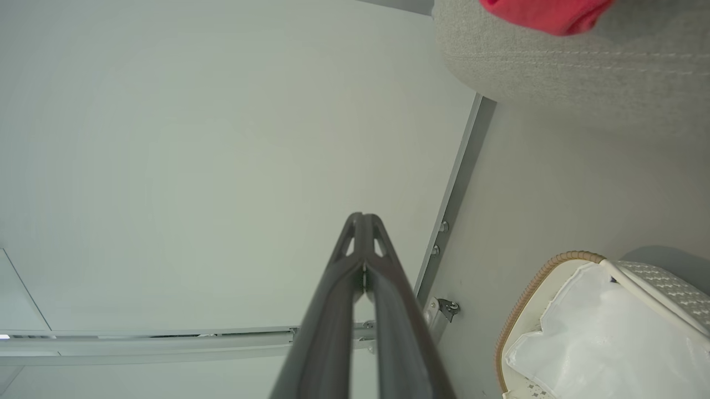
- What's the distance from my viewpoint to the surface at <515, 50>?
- That's 21.7 cm.
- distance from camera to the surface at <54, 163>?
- 57.3 cm, roughly.
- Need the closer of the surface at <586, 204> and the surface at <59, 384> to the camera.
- The surface at <586, 204>, I think.
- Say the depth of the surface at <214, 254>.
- Depth: 75.4 cm.
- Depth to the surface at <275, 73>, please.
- It's 57.6 cm away.
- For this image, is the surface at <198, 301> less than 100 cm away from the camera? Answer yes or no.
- Yes.
